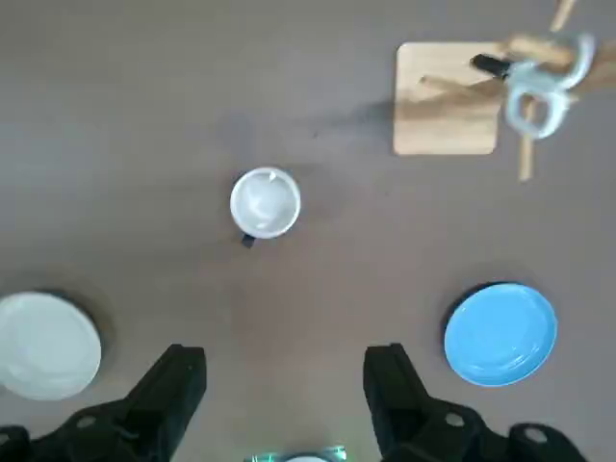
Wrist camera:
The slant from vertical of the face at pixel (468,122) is 88 degrees.
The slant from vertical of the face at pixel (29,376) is 81 degrees.
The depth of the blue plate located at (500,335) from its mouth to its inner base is 2 cm.
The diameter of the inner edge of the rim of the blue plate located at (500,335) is 18 cm.
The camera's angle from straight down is 14 degrees.
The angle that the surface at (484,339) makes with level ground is 0 degrees.
